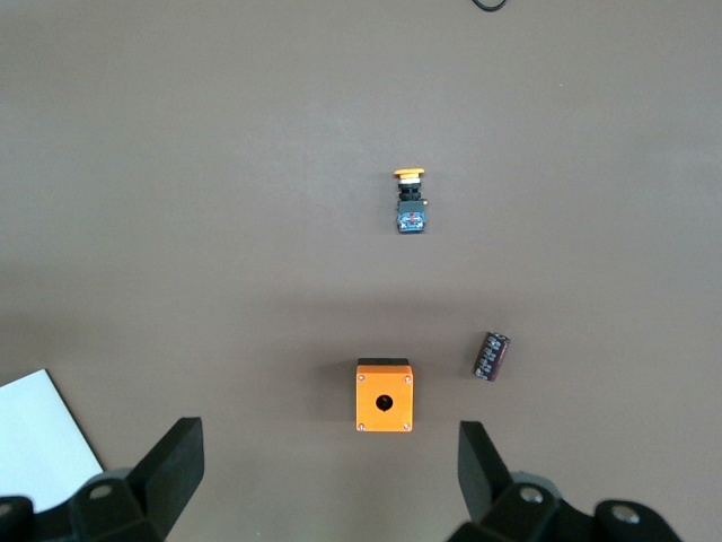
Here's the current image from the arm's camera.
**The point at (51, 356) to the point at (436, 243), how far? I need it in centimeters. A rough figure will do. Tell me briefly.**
57 cm or so.

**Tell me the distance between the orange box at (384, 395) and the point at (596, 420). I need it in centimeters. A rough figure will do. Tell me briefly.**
About 32 cm, straight-line.

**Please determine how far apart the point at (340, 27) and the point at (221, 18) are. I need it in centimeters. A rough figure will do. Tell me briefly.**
I'd say 15 cm.

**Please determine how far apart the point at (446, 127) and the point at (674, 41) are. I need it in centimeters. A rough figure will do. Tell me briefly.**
I get 31 cm.

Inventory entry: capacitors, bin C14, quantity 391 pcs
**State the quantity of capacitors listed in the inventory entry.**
391 pcs

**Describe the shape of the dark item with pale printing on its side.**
It is a short cylinder.

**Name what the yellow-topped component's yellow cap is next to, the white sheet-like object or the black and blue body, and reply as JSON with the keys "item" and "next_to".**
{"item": "yellow cap", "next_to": "black and blue body"}

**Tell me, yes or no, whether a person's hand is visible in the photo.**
No, there isn't one.

